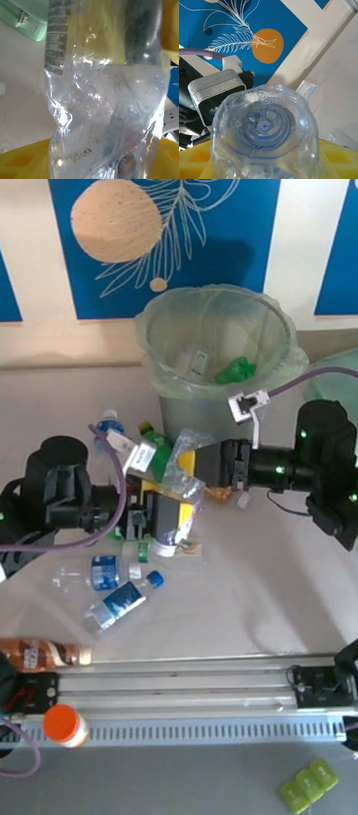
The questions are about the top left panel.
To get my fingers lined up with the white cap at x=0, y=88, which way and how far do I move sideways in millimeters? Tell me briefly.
Something like 222mm to the left.

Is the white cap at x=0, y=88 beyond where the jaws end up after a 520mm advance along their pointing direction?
No

